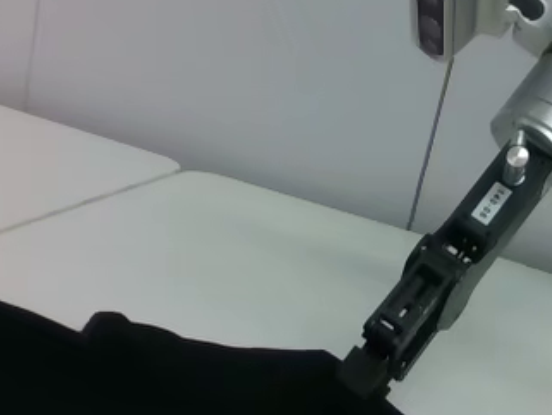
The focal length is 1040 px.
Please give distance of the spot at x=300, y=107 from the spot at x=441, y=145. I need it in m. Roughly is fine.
0.13 m

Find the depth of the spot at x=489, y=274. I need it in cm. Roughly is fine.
82 cm

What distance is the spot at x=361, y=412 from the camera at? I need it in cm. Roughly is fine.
50 cm

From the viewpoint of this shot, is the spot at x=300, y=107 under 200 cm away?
Yes

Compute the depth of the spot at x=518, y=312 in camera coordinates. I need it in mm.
742 mm

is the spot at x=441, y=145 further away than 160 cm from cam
No

